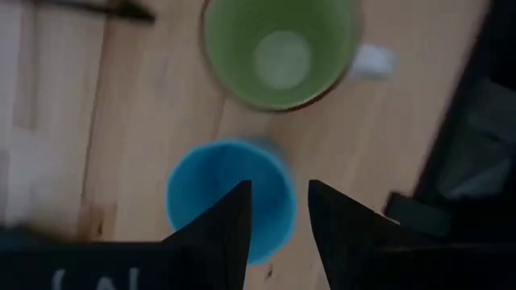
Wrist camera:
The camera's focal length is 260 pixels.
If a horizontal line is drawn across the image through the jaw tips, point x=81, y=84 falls above it.
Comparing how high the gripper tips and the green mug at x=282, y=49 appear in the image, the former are lower.
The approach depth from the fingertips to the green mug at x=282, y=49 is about 16.9 cm.
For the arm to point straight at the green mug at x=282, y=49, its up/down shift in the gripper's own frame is 5.8 cm up.
